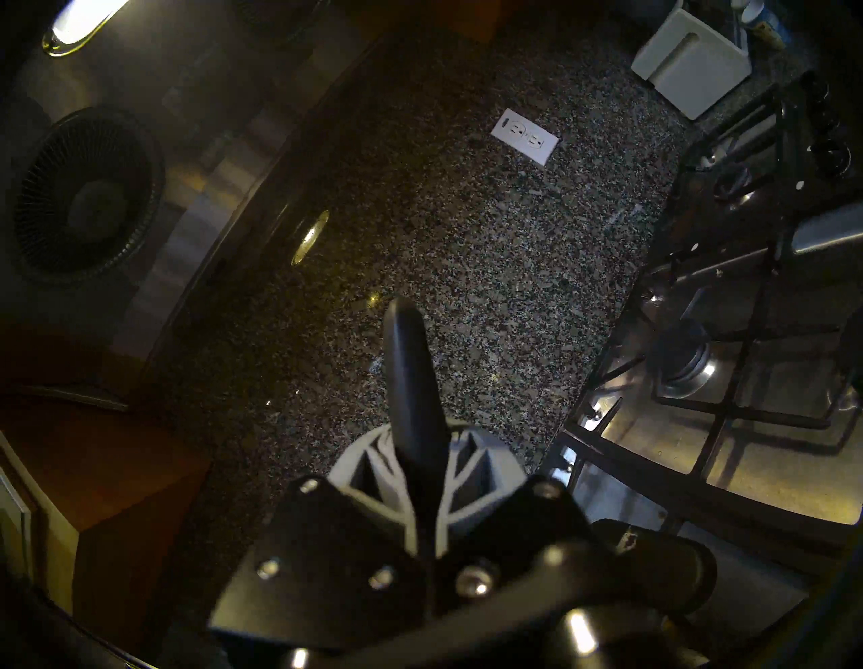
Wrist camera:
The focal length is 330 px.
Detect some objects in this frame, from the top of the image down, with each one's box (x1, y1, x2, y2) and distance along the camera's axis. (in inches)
1. wooden cabinet: [428, 0, 524, 43], 20.7 in
2. white electrical outlet: [491, 109, 559, 166], 22.1 in

